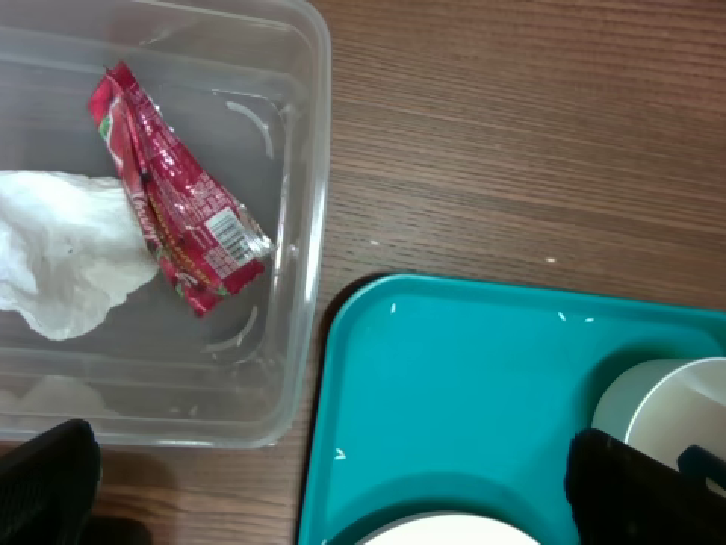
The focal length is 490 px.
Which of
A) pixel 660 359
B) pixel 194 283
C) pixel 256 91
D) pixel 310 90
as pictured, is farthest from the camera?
pixel 660 359

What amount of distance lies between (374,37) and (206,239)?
162mm

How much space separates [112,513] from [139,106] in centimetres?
24.1

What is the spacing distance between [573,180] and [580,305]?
0.270ft

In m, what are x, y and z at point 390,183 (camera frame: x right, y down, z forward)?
(0.017, -0.056, 0.312)

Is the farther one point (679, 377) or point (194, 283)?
point (679, 377)

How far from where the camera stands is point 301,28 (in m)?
0.194

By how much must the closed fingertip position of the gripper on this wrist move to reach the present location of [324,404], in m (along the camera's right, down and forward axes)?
(-0.017, 0.047, 0.204)

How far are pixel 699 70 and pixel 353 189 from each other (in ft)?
0.835

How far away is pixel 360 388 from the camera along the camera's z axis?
12.23 inches

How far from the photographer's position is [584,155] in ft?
1.098

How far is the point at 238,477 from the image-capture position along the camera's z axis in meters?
0.302

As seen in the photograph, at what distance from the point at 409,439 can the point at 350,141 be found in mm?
193

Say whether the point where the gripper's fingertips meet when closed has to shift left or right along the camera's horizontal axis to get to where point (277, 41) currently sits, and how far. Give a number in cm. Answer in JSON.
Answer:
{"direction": "left", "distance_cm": 3.2}

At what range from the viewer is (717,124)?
0.351m

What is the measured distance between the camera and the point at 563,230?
33.4 cm

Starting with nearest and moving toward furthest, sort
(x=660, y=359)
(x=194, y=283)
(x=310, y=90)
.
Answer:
(x=310, y=90) → (x=194, y=283) → (x=660, y=359)

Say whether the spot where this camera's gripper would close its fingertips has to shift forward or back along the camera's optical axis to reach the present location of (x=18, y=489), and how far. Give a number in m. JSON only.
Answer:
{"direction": "back", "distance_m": 0.026}

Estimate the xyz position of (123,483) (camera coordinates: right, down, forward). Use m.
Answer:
(-0.146, 0.129, 0.289)

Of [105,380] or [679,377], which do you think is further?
[679,377]

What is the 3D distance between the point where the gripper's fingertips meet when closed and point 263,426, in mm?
120

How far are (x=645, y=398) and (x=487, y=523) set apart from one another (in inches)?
4.80

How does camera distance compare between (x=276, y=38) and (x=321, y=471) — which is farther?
(x=321, y=471)

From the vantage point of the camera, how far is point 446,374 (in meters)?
0.321

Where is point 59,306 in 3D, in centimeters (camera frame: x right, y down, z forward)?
(-16.6, 1.9, 25.8)

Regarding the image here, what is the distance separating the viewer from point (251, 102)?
0.290 meters

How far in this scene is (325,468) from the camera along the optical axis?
30.6 cm
